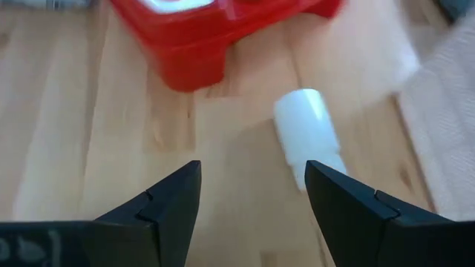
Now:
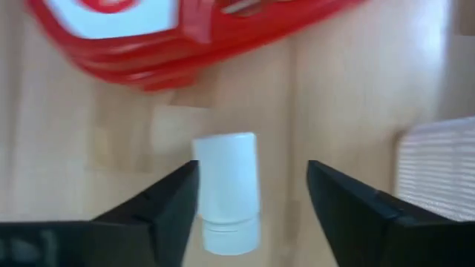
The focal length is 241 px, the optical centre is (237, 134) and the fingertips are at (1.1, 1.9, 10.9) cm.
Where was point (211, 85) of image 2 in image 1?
[235, 82]
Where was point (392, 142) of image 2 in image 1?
[393, 103]
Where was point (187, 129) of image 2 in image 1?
[221, 114]
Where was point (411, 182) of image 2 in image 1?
[424, 135]
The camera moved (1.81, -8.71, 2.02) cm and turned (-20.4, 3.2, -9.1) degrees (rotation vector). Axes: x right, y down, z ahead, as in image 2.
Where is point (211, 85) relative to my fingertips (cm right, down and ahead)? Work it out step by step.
Match in image 1: (235, 82)
Lens distortion: small
Corrected for the turn = (235, 82) rotated by (20.4, -3.2, 9.1) degrees = (237, -20)
Disparity in y = -20 - 85 = -105 px
Pixels from centre = -20 - 134 = -154 px
Depth = (focal length * move down - pixels from centre * move ahead) / disparity = (241 * (-8.71) - (-154) * 2.02) / (-105) = (-2099.11 - (-311.08)) / (-105) = -1788.03 / (-105) = 17.0 cm
Right of the camera = (x - centre x) * depth / focal length = (211 - 237) * 17.0 / 241 = -1.8 cm
Down from the camera = (y - centre y) * depth / focal length = (85 - 134) * 17.0 / 241 = -3.5 cm
Offset = (right, down, depth) - fingertips = (-1.8, -3.5, 17.0) - (1.1, 1.9, 10.9) = (-2.9, -5.4, 6.1) cm
Between the fingers? no
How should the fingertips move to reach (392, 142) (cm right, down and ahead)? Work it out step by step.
Match in image 1: (393, 103)
Lens distortion: small
Corrected for the turn = (393, 103) rotated by (20.4, -3.2, 9.1) degrees = (398, 38)
Disparity in y = 38 - 142 = -104 px
Pixels from centre = 38 - 134 = -96 px
Depth = (focal length * move down - pixels from centre * move ahead) / disparity = (241 * (-8.71) - (-96) * 2.02) / (-104) = (-2099.11 - (-193.92)) / (-104) = -1905.19 / (-104) = 18.3 cm
Right of the camera ≈ 11.9 cm
Down from the camera ≈ 0.6 cm
Offset = (right, down, depth) - fingertips = (11.9, 0.6, 18.3) - (1.1, 1.9, 10.9) = (10.8, -1.3, 7.4) cm
Between the fingers? no
